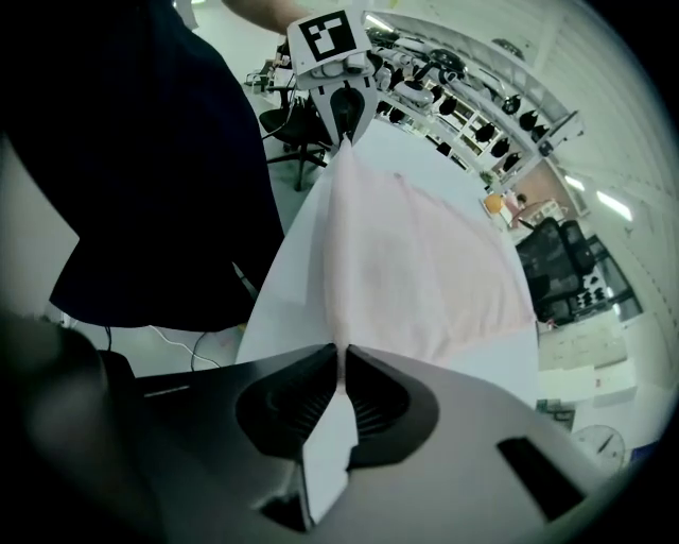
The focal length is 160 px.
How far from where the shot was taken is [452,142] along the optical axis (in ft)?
3.113

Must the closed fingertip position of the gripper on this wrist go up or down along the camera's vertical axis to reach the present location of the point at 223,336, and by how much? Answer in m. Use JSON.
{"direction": "down", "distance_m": 0.294}

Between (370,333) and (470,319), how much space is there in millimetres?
168

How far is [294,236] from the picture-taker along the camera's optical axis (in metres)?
0.172

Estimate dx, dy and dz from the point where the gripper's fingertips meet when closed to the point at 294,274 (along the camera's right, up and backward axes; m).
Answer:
(-0.039, 0.047, -0.047)

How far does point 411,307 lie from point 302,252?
0.135m

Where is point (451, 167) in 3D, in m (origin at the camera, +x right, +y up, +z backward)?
(0.442, 0.406, -0.503)

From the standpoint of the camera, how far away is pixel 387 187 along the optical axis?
0.260m

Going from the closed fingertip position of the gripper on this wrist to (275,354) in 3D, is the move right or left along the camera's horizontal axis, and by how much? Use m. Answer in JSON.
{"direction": "left", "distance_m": 0.048}

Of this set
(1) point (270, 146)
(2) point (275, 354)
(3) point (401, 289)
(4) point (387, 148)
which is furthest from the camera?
(1) point (270, 146)

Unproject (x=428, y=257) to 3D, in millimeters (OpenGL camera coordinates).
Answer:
(125, 16, -214)

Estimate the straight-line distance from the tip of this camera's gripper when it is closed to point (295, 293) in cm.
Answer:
6.1

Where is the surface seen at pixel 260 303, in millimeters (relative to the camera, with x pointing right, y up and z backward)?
(-72, -31, -134)

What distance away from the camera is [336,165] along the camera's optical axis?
250 millimetres

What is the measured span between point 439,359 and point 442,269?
126 mm

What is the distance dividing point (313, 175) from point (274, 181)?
1.136 ft

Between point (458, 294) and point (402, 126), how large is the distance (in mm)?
2516

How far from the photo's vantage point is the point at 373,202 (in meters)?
0.228

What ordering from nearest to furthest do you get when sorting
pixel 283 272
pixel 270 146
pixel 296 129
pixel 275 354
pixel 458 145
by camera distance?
pixel 275 354 < pixel 283 272 < pixel 296 129 < pixel 458 145 < pixel 270 146

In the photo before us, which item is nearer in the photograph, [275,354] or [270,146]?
[275,354]

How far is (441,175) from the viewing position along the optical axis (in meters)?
0.406

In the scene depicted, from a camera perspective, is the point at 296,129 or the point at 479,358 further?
the point at 296,129

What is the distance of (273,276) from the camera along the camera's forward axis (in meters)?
0.147

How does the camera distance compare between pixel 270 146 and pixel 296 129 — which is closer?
pixel 296 129

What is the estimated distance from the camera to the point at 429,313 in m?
0.175

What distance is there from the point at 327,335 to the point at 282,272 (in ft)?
0.239

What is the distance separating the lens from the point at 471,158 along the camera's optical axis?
2.972 ft
